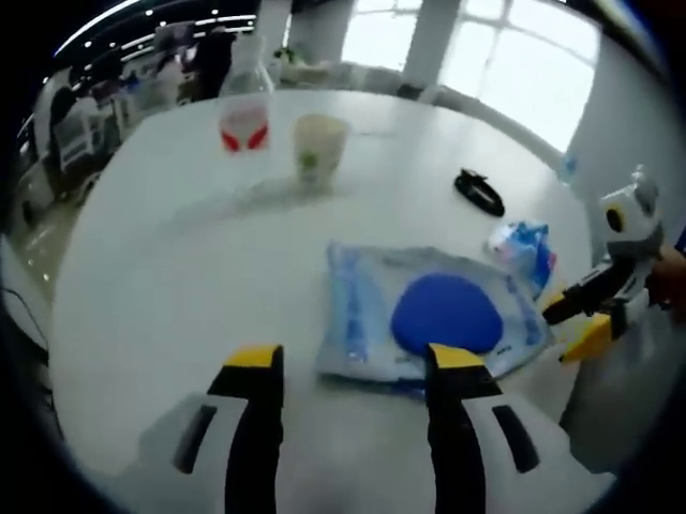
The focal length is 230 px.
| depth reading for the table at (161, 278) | 0.5 ft |
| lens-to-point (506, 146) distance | 3.1 ft |
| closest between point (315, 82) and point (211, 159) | point (211, 159) |
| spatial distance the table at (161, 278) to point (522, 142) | 8.6 ft |
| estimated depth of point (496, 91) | 5.3 ft |
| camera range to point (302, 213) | 0.8 ft |
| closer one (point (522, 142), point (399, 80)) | point (522, 142) |
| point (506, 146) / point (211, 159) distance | 4.4 ft |
